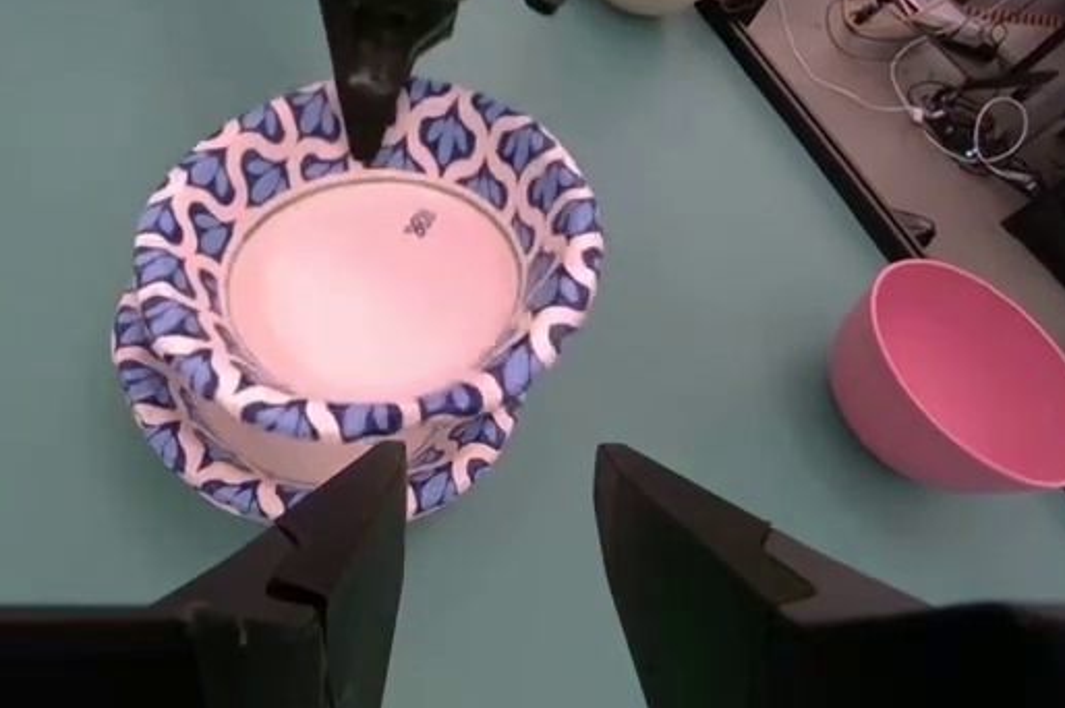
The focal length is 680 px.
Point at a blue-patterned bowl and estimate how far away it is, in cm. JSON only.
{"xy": [251, 464], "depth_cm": 27.1}
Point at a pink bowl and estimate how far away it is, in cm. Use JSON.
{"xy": [960, 396], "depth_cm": 44.3}
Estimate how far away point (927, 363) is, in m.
0.454
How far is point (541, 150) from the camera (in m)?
0.293
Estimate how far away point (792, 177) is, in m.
0.559
